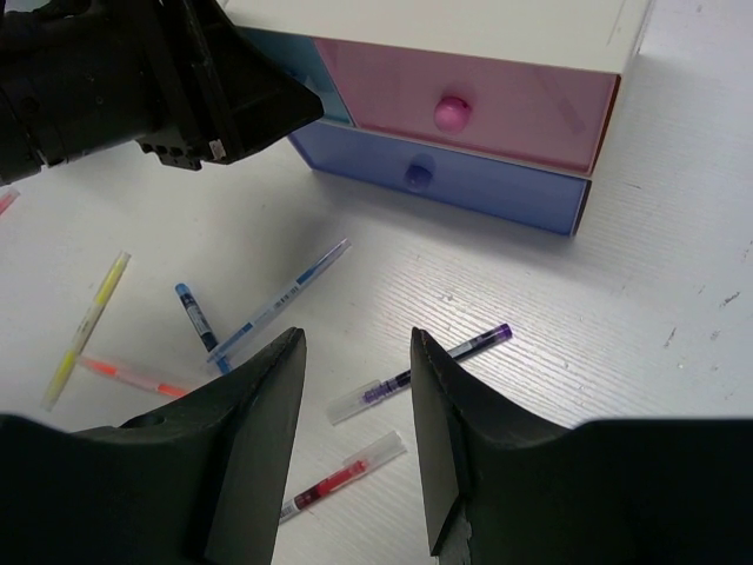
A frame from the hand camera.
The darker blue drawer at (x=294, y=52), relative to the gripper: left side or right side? left
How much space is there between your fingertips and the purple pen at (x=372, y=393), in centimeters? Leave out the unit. 18.3
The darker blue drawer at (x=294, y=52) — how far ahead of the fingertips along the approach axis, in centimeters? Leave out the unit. 18.2
